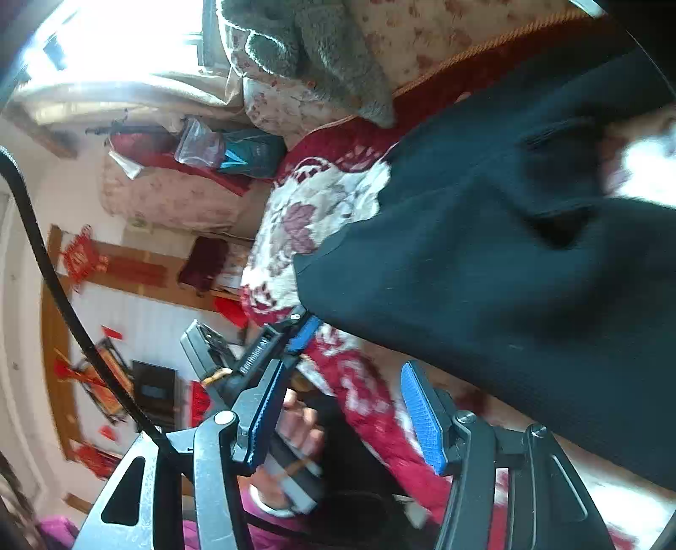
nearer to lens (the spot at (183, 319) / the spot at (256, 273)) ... spot at (256, 273)
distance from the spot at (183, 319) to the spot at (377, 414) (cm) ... 187.8
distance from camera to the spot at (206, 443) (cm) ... 6.1
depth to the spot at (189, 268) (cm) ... 135.2
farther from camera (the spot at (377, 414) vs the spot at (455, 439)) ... spot at (377, 414)
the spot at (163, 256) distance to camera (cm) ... 156.5
